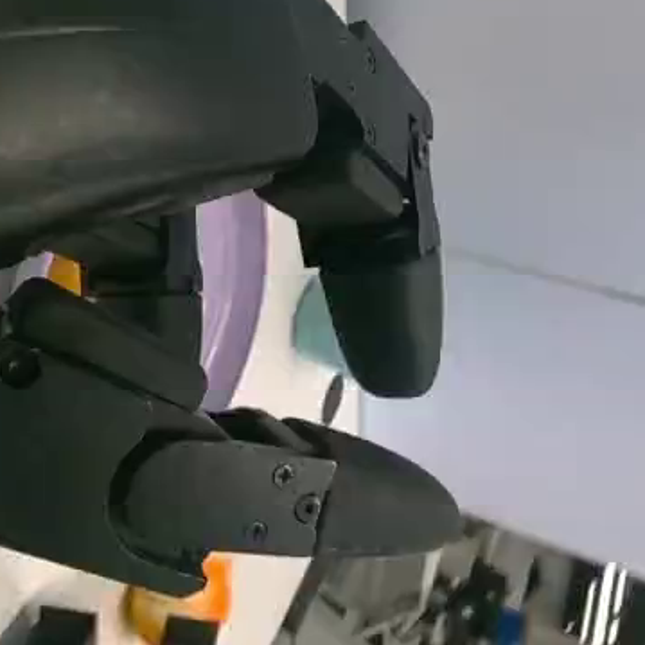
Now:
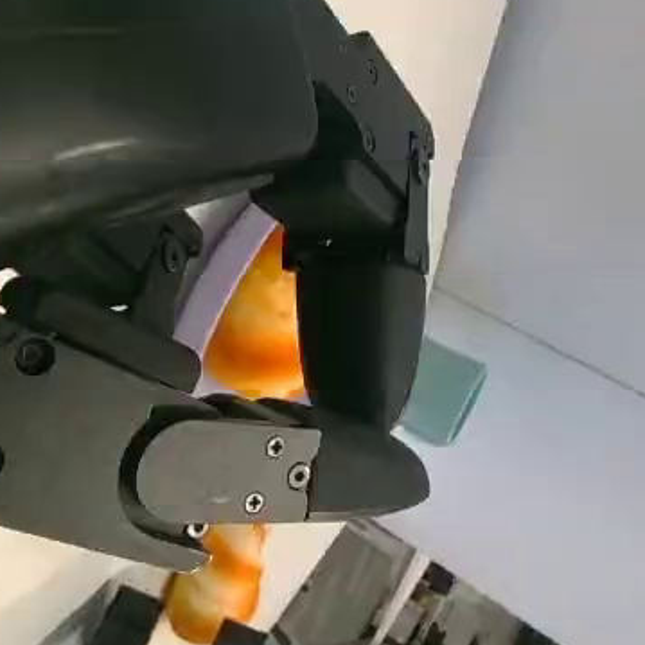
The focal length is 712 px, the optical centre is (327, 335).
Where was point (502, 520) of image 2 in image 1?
[494, 444]
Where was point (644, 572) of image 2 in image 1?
out of view
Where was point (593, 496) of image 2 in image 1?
[577, 399]
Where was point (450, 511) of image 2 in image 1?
[441, 446]
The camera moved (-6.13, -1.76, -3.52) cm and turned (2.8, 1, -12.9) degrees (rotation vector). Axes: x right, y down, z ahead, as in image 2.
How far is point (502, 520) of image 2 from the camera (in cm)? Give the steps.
In image 1: (494, 444)
Lens distortion: small
Without the rotation = (494, 444) rotated by (-2.8, -1, 12.9) degrees = (450, 513)
Disparity in x = 450 - 502 = -52 px
Pixels from centre = 450 - 327 = 123 px
Depth = (focal length × move right - pixels from centre × move ahead) / disparity = (712 × (-6.13) - 123 × (-3.52)) / (-52) = (-4364.56 - (-432.96)) / (-52) = -3931.6 / (-52) = 75.6 cm
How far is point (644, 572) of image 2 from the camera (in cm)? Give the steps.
In image 1: out of view, so can't triangulate
Depth by eye ≈ 68.0 cm
